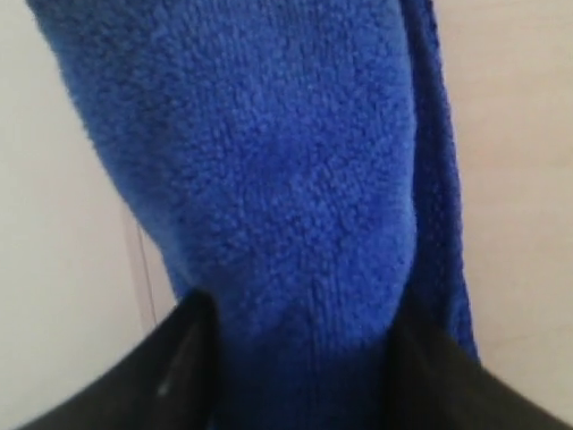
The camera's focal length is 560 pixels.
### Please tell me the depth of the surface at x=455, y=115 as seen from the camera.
Roughly 13.0 cm

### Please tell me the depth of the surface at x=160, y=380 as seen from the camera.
Roughly 8.1 cm

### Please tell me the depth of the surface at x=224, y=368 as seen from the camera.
Roughly 10.8 cm

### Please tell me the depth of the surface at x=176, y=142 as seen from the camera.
Roughly 9.2 cm

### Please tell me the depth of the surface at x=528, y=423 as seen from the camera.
Roughly 7.0 cm

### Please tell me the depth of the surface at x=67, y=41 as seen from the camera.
Roughly 9.1 cm

